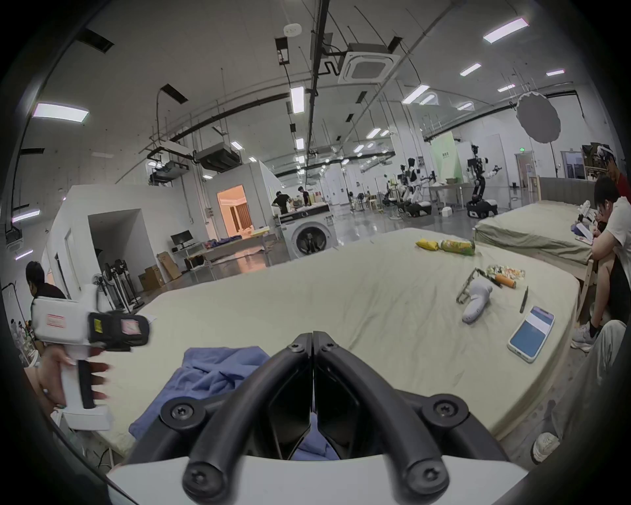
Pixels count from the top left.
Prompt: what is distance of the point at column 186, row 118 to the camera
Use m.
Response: The distance from the camera to the point at column 186, row 118 is 4.37 metres.

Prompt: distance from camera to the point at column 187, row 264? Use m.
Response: The camera sees the point at column 187, row 264 at a depth of 5.19 metres.

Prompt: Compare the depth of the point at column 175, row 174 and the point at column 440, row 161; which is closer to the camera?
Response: Of the two, the point at column 175, row 174 and the point at column 440, row 161, the one nearest the camera is the point at column 440, row 161.

